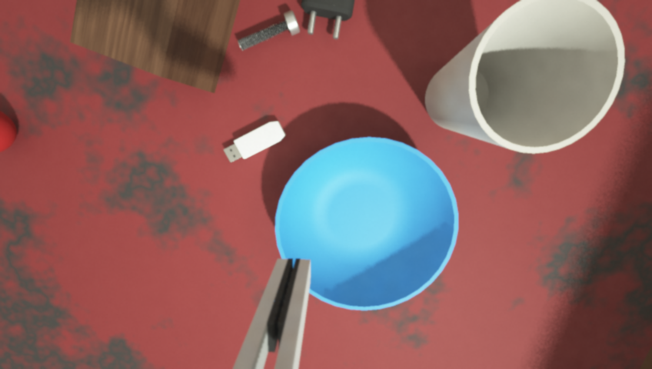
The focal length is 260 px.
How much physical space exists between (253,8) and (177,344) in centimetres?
31.6

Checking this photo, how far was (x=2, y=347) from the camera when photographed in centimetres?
26.5

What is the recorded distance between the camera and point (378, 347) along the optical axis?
265 millimetres

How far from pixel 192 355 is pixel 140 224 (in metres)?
0.144

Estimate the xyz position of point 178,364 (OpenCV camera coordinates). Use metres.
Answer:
(-0.151, 0.184, 0.270)

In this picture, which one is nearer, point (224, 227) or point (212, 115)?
point (212, 115)

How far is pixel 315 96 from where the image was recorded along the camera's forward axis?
0.215 m

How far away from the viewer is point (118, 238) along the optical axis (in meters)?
0.241

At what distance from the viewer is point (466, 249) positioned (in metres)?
0.243

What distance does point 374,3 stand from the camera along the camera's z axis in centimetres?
20.0

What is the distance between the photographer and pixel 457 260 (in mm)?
245

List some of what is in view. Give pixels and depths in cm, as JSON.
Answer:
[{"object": "plug", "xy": [255, 141], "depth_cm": 21.4}, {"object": "bolt", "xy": [271, 31], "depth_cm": 19.5}, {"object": "cup", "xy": [532, 76], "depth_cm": 17.1}, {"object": "bowl", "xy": [368, 222], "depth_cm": 23.3}]

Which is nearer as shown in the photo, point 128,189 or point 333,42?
point 333,42

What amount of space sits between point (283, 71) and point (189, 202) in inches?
5.47

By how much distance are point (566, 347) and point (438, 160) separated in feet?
0.784

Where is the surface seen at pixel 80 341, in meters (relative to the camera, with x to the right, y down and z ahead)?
(-0.246, 0.157, 0.264)

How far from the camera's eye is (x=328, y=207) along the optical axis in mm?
230

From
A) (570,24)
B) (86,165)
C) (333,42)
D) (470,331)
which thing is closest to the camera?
(570,24)
